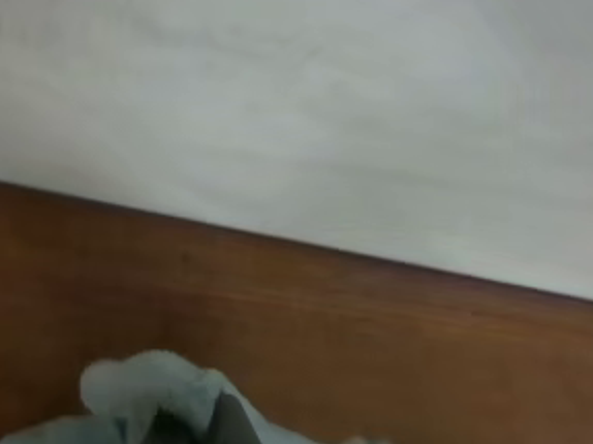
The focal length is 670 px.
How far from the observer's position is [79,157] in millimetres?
236

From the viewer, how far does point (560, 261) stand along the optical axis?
29.0 centimetres

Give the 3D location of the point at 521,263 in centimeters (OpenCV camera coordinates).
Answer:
(9.3, 1.7, 29.7)

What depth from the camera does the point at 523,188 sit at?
0.229 meters

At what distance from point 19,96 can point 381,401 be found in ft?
0.608

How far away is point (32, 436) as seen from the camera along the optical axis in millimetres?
233

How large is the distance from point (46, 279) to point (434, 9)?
7.12 inches

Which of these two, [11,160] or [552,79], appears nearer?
[552,79]

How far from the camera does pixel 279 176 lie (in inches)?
9.30

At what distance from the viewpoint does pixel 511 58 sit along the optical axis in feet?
0.537

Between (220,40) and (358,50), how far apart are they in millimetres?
34

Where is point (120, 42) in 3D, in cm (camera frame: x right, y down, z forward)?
(-4.5, -4.6, 16.7)

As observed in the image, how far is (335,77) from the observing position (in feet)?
0.578

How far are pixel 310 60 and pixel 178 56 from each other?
0.034 meters

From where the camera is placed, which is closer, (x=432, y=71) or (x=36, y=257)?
(x=432, y=71)

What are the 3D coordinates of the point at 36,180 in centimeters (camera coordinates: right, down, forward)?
(-10.5, -1.7, 25.8)

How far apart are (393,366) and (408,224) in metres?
0.064

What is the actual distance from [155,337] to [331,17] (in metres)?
0.156

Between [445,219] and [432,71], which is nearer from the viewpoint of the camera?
[432,71]

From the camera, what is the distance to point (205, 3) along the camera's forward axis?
151mm

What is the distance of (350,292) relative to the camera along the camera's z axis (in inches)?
11.62

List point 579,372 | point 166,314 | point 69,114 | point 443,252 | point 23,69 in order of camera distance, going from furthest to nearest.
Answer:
point 579,372
point 443,252
point 166,314
point 69,114
point 23,69

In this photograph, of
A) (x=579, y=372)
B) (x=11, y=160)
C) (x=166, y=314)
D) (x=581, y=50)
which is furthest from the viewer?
(x=579, y=372)
